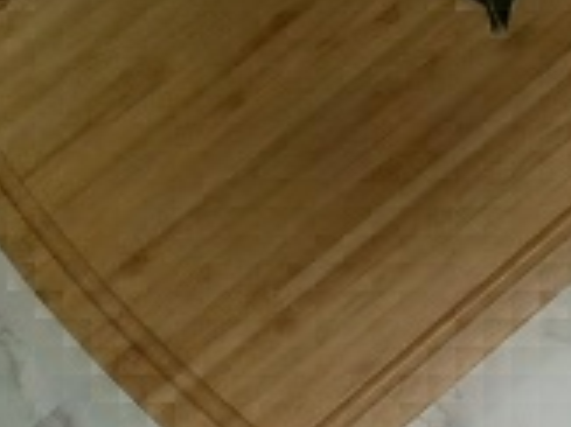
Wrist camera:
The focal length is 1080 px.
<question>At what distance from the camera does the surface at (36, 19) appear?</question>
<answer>50.3 centimetres</answer>
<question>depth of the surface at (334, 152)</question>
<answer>46.6 centimetres</answer>
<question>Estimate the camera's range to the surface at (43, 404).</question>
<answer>48.7 centimetres</answer>
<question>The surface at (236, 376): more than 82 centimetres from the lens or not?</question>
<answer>nope</answer>
